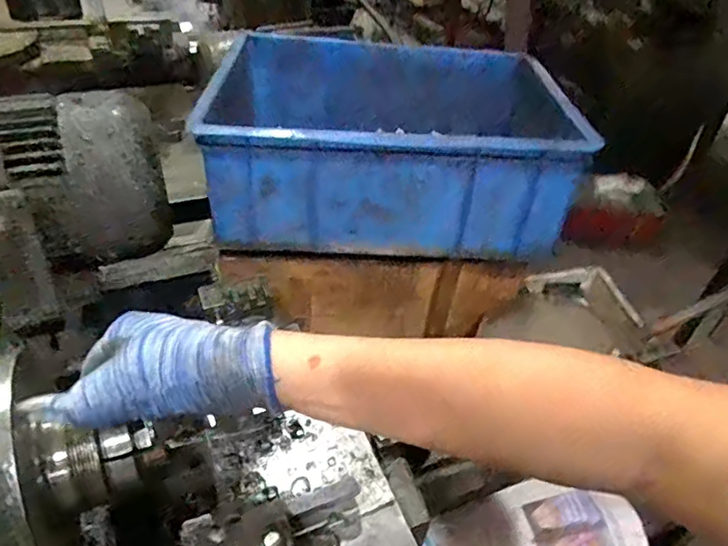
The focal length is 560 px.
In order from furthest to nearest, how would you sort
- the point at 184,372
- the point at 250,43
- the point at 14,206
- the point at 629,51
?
the point at 629,51
the point at 250,43
the point at 14,206
the point at 184,372

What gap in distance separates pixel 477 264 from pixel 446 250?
5.0cm

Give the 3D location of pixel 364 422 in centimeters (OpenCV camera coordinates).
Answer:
(0.0, 8.0, 30.1)

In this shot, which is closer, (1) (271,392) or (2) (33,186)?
(1) (271,392)

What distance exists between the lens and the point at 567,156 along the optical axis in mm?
539

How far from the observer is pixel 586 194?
2329mm

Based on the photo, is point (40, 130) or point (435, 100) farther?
point (435, 100)

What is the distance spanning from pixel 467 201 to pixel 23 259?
16.98 inches

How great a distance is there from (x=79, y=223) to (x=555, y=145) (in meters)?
0.49

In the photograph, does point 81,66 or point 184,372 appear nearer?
point 184,372

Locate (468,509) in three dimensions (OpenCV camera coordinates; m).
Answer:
(0.100, 0.227, 0.539)

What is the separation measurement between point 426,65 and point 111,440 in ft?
2.02

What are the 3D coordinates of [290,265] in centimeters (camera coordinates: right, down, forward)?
(-8.3, -0.9, 63.0)

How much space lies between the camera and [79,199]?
57.5 cm

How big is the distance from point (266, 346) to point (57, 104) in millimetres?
458

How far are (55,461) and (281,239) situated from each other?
1.047 feet

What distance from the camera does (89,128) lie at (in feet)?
1.91

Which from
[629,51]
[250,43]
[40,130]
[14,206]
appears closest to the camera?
[14,206]

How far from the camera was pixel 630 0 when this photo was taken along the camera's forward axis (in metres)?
2.30

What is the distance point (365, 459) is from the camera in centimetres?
41.2

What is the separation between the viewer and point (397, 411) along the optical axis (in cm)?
29.6

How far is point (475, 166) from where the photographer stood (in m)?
0.55

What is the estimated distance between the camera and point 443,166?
556mm
